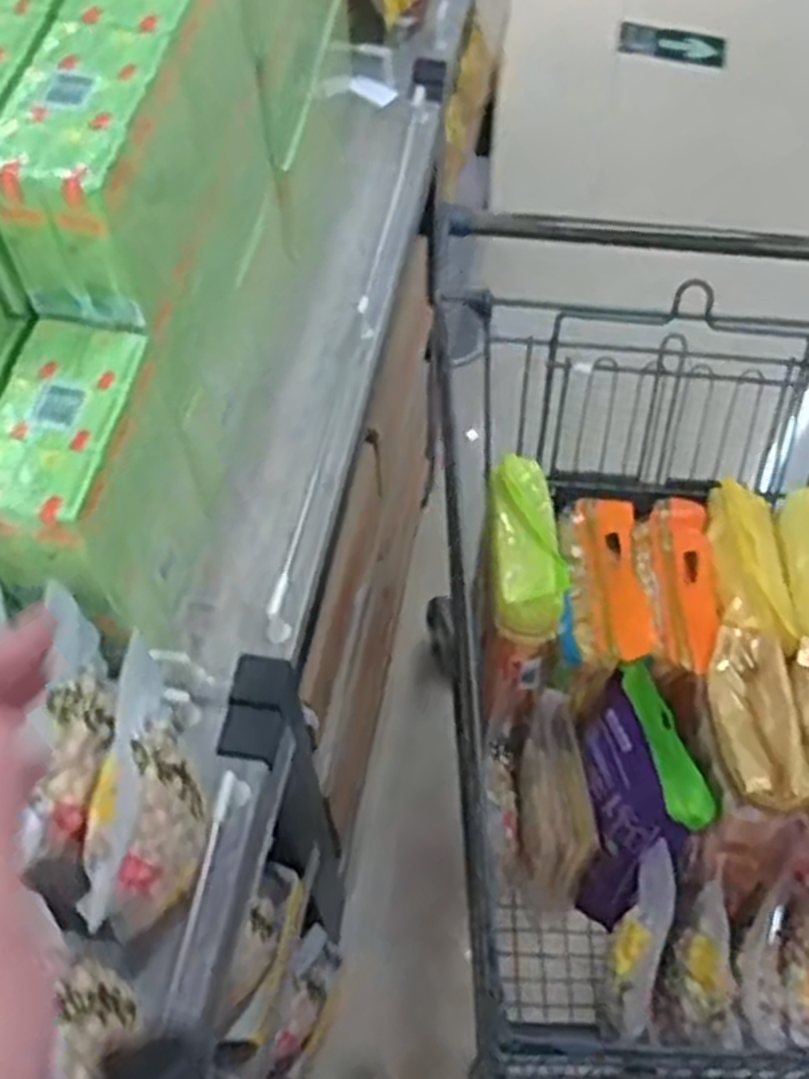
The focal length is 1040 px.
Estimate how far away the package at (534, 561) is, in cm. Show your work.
Opposite edges: (526, 456), (532, 645)
Real size ~ 19.4 cm
Size in the image = sqrt((532 - 526)**2 + (645 - 456)**2) = 189 px
Depth = focal length * real size / size in the image = 1040 * 19.4 / 189 = 106.8 cm
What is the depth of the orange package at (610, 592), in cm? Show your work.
Opposite edges: (599, 499), (620, 662)
Real size ~ 17.5 cm
Size in the image = sqrt((620 - 599)**2 + (662 - 499)**2) = 164 px
Depth = focal length * real size / size in the image = 1040 * 17.5 / 164 = 111.0 cm
